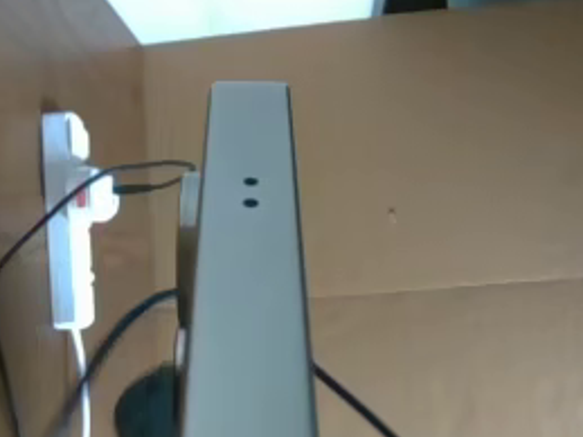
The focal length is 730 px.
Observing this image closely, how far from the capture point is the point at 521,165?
43.49 inches

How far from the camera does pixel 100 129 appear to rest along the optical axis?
0.892 metres

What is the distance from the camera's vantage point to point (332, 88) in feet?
3.720

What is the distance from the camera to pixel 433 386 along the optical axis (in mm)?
1070

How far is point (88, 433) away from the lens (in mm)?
749

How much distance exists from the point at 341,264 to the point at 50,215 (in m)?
0.528

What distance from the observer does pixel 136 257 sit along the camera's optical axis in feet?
3.354

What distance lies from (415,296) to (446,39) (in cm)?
39.3

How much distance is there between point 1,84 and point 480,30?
0.767 m

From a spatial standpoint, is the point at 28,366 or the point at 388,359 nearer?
the point at 28,366

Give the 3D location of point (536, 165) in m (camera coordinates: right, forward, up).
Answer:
(0.361, 1.104, 0.077)

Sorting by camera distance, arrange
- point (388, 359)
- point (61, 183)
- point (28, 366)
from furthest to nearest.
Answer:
point (388, 359)
point (61, 183)
point (28, 366)

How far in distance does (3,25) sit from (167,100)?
530mm

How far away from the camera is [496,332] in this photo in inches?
42.38

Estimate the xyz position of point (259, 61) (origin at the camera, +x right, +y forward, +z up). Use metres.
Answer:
(-0.051, 1.148, 0.242)

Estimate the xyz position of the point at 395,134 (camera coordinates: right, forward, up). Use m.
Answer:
(0.154, 1.119, 0.126)

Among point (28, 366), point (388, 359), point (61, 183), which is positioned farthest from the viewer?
point (388, 359)

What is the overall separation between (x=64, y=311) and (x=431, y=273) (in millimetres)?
587

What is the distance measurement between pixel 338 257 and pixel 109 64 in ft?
1.410

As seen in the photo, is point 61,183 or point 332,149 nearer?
point 61,183

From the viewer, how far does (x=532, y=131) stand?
43.72 inches

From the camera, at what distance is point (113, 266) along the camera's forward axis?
0.901 meters

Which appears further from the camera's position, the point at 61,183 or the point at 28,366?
the point at 61,183
